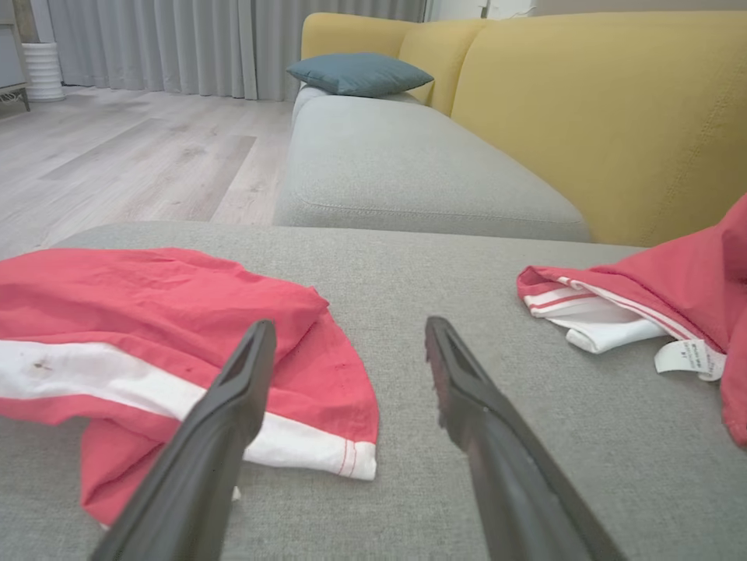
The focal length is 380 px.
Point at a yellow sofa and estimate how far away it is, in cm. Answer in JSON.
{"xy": [628, 102], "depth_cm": 64.4}
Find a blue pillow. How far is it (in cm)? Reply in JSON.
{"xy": [359, 75], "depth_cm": 151.1}
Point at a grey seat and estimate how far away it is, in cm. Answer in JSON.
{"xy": [394, 163], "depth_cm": 71.0}
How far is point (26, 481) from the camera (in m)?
0.18
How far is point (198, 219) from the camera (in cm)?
126.2
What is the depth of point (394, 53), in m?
2.46
